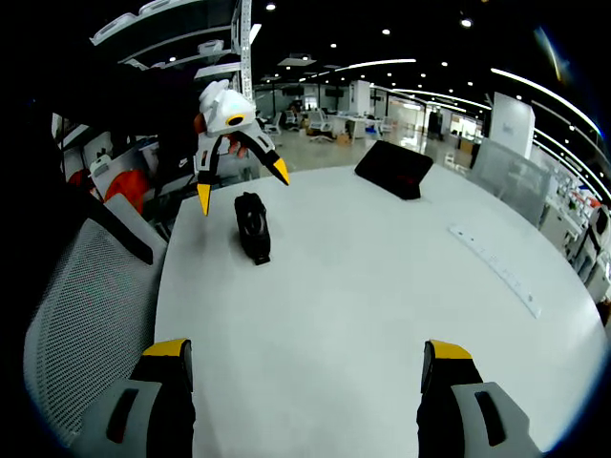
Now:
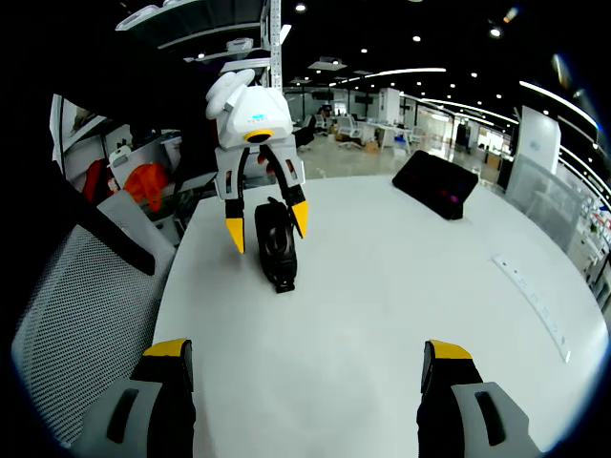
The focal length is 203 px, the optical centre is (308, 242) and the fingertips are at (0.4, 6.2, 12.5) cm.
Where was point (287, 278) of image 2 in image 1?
[263, 252]
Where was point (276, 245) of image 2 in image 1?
[253, 225]
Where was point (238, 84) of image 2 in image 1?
[220, 88]
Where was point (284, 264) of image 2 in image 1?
[262, 242]
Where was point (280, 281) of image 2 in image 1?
[257, 255]
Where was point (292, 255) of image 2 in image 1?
[266, 232]
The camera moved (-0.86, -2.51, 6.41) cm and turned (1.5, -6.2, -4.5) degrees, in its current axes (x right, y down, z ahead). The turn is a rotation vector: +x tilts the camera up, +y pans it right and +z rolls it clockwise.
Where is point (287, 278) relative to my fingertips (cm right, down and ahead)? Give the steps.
Match in image 1: (263, 252)
Lens distortion: small
With the camera's turn undone = (263, 252) rotated by (-1.5, 6.2, 4.5) degrees = (285, 254)
Disparity in y = 254 - 278 = -24 px
Pixels from centre = 254 - 242 = 12 px
Depth = (focal length * move down - pixels from centre * move ahead) / disparity = (203 * (-2.51) - 12 * 6.41) / (-24) = (-509.53 - 76.92) / (-24) = -586.45 / (-24) = 24.4 cm
Right of the camera = (x - centre x) * depth / focal length = (287 - 308) * 24.4 / 203 = -2.5 cm
Down from the camera = (y - centre y) * depth / focal length = (278 - 242) * 24.4 / 203 = 4.3 cm
From the fingertips = (right, down, depth) - fingertips = (-2.5, 4.3, 24.4) - (0.4, 6.2, 12.5) = (-2.9, -1.9, 11.9) cm
Is that point where the fingertips would close? no
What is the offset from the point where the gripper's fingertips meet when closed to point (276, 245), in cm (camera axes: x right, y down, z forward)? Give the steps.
Match in image 1: (253, 225)
Lens distortion: small
With the camera's turn undone = (253, 225) rotated by (-1.5, 6.2, 4.5) degrees = (277, 227)
Disparity in y = 227 - 245 = -18 px
Pixels from centre = 227 - 242 = -15 px
Depth = (focal length * move down - pixels from centre * move ahead) / disparity = (203 * (-2.51) - (-15) * 6.41) / (-18) = (-509.53 - (-96.15)) / (-18) = -413.38 / (-18) = 23.0 cm
Right of the camera = (x - centre x) * depth / focal length = (276 - 308) * 23.0 / 203 = -3.6 cm
Down from the camera = (y - centre y) * depth / focal length = (245 - 242) * 23.0 / 203 = 0.3 cm
From the fingertips = (right, down, depth) - fingertips = (-3.6, 0.3, 23.0) - (0.4, 6.2, 12.5) = (-4.0, -5.9, 10.5) cm
Is that point where the fingertips would close? no
